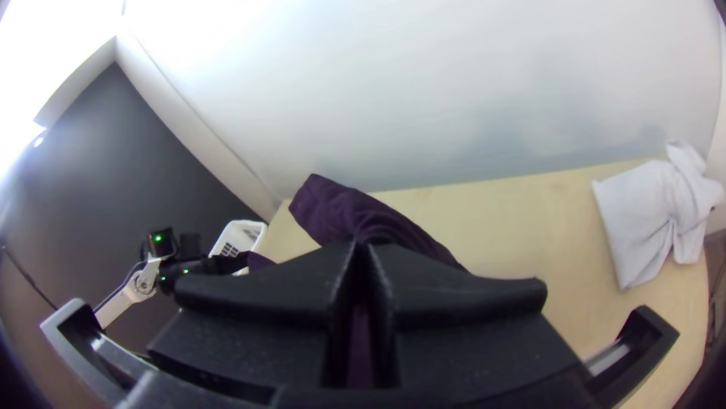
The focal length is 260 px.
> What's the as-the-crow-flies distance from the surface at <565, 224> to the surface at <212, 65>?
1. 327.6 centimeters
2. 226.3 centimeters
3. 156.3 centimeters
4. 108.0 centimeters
4
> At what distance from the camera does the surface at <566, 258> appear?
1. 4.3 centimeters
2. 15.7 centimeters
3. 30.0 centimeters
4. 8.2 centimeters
3
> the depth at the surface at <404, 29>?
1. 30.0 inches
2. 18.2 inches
2
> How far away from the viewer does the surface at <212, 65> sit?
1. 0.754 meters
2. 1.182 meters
1
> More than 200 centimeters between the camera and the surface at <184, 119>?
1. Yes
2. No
2
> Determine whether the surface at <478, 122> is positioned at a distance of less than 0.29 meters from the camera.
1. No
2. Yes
1
